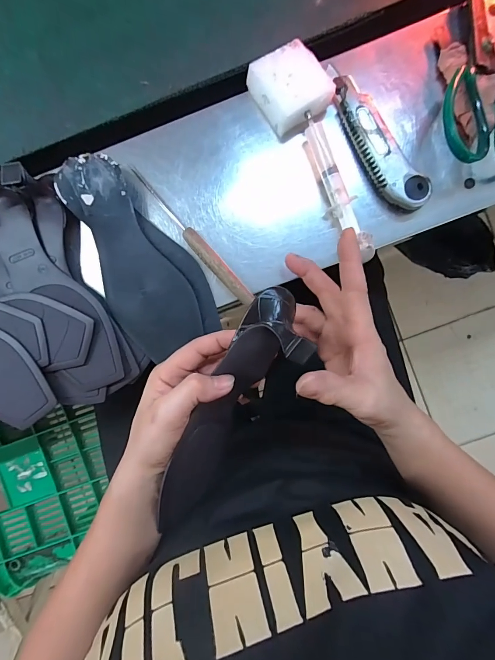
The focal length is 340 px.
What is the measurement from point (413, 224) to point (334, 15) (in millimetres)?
243

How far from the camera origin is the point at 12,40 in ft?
1.239

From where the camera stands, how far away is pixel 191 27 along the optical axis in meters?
0.378

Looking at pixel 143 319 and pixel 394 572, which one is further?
pixel 143 319

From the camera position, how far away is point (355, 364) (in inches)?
10.49

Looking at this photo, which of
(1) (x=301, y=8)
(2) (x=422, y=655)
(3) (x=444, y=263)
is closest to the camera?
(2) (x=422, y=655)

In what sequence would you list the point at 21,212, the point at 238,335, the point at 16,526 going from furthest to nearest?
the point at 16,526
the point at 21,212
the point at 238,335

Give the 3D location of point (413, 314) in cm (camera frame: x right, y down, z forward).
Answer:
(56.0, -5.1, 114.8)

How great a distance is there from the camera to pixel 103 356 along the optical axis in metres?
0.341

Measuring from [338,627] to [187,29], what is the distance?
1.757ft

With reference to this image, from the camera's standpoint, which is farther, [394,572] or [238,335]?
[238,335]

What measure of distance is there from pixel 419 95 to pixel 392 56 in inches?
1.85

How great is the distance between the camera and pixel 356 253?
10.29 inches

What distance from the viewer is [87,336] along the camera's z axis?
33.5 centimetres

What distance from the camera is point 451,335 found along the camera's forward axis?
3.859 feet

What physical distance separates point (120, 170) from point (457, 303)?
1176 millimetres

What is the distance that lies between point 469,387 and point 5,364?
1322 mm

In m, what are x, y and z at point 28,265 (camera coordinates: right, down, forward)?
(-0.216, -0.063, 0.336)

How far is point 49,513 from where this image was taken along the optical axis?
0.607m

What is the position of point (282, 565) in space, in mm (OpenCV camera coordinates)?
(21, 138, 198)

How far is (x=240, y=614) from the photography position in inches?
7.18

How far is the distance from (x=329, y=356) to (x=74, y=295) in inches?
10.13
